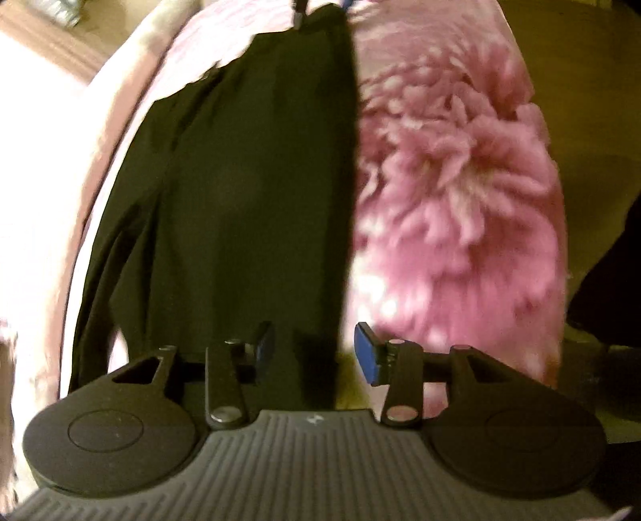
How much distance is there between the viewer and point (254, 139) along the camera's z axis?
0.672ft

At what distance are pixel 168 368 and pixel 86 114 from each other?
2.147 feet

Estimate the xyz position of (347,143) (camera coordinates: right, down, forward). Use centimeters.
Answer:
(1.8, -7.4, 17.7)

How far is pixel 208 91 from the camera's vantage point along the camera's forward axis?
269 millimetres

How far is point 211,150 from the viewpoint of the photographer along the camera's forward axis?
0.224 metres

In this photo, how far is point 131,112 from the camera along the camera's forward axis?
0.459 meters

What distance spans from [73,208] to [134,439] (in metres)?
0.545

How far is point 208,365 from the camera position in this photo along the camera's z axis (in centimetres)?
8.4

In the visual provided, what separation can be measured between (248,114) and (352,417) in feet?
0.733

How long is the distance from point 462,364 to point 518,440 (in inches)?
1.40

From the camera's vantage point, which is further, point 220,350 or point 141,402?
point 220,350

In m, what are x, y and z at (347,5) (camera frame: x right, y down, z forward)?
(0.029, -0.254, 0.214)

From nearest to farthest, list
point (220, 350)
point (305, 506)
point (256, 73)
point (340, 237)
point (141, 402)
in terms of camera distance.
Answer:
point (305, 506) < point (141, 402) < point (220, 350) < point (340, 237) < point (256, 73)

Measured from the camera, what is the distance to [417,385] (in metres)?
0.073

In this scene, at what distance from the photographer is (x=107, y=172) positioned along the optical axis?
0.432 metres

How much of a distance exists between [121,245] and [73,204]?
0.306 meters

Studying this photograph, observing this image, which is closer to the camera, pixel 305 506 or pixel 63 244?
pixel 305 506

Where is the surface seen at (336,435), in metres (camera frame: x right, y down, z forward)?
(0.004, 0.037, 0.055)

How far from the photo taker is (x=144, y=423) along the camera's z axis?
0.052 meters

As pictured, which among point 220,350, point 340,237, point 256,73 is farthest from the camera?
point 256,73

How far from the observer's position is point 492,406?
0.188 ft

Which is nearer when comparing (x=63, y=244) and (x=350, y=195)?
(x=350, y=195)

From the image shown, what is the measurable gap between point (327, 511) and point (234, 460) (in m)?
0.021
